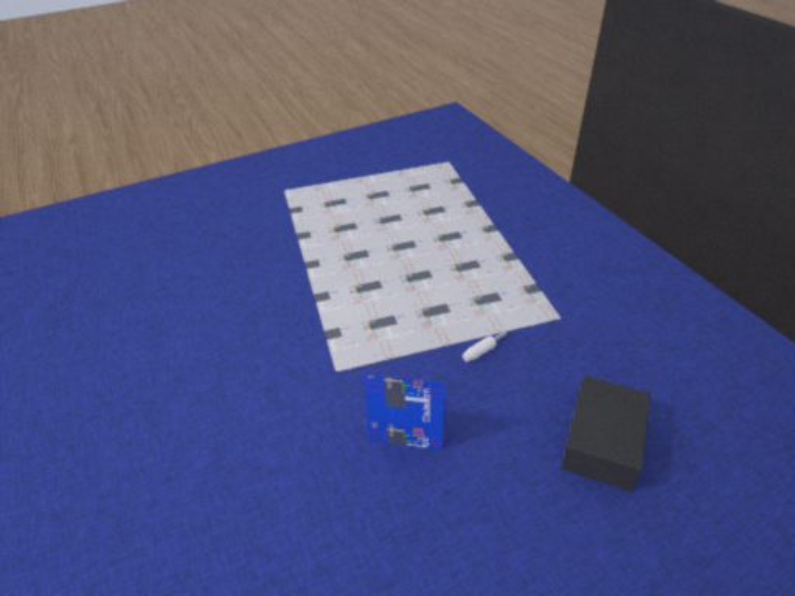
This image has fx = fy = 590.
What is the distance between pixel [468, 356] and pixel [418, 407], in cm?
around 10.1 cm
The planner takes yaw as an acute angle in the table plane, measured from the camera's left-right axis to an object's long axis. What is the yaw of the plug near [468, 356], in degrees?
around 37°
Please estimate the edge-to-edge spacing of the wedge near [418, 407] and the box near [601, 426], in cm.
around 8.7 cm
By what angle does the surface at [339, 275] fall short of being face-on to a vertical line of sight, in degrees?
around 0°
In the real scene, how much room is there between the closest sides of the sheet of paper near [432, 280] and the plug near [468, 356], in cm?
around 0.6 cm
